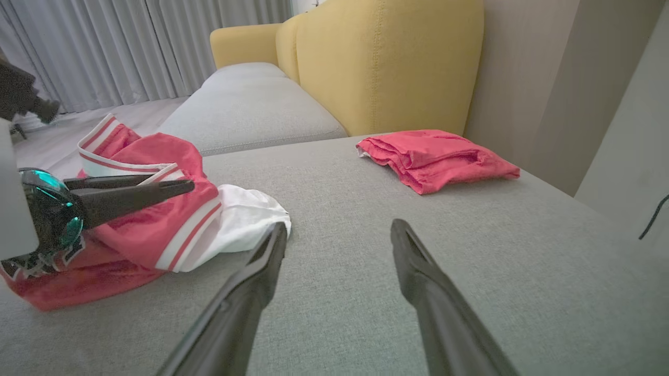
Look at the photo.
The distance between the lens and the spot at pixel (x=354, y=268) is 22.7 cm.
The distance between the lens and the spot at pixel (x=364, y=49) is 59.4 cm.
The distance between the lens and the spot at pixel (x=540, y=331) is 18.4 cm.
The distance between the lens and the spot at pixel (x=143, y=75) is 305.7 cm.
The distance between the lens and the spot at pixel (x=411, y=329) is 18.5 cm.
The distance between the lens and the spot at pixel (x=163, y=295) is 20.9 cm.
